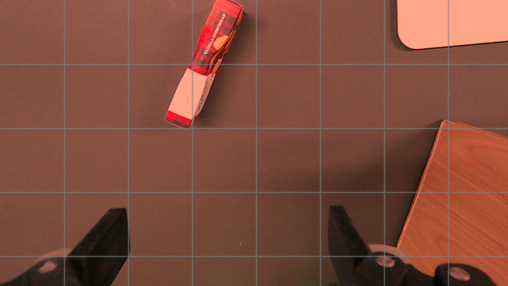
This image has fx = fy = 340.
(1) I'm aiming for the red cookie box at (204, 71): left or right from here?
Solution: Left
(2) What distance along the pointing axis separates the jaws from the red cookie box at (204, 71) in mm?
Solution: Approximately 369 millimetres
